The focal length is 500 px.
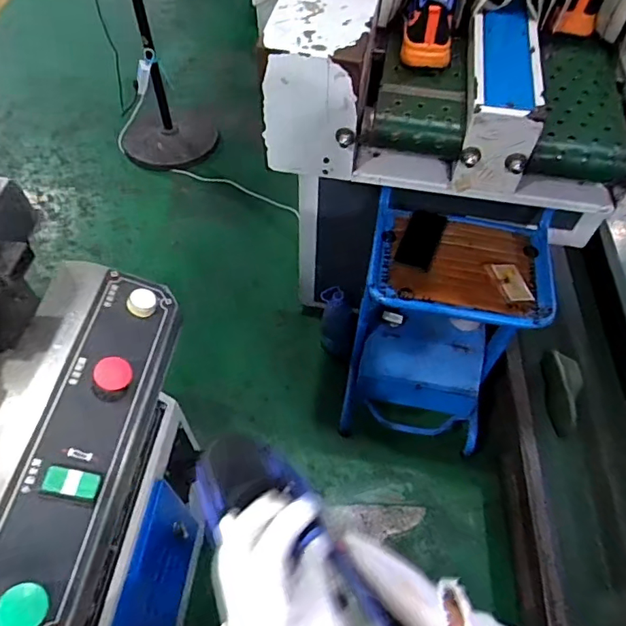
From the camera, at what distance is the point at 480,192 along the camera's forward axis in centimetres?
81.7

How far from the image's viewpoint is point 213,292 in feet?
5.72

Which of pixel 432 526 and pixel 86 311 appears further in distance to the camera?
pixel 432 526

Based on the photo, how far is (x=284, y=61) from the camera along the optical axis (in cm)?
69.3

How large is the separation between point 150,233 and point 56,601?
1.56m

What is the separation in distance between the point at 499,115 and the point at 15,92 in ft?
7.80

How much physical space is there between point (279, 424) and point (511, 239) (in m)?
0.80

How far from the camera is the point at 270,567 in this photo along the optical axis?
1.075 ft

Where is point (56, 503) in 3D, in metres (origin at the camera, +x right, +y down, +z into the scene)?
(-0.257, 0.190, 0.500)

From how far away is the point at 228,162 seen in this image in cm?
204.6

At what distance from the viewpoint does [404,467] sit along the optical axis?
1400mm

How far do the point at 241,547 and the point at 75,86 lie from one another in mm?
2589

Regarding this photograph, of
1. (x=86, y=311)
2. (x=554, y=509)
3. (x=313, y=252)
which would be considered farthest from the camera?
(x=313, y=252)

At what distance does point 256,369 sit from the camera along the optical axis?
1.50 meters

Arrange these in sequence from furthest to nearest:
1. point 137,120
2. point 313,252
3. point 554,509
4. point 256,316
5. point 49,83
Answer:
1. point 49,83
2. point 137,120
3. point 256,316
4. point 313,252
5. point 554,509

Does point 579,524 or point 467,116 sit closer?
point 467,116

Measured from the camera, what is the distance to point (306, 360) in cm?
158.8

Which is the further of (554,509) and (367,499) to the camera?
(367,499)

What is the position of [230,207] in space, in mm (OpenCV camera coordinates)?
(-320, -409, 1933)

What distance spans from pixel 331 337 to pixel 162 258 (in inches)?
27.71

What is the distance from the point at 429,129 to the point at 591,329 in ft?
3.24

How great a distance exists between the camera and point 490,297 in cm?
98.4

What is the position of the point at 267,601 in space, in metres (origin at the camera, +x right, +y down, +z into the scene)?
(-0.029, 0.182, 0.315)
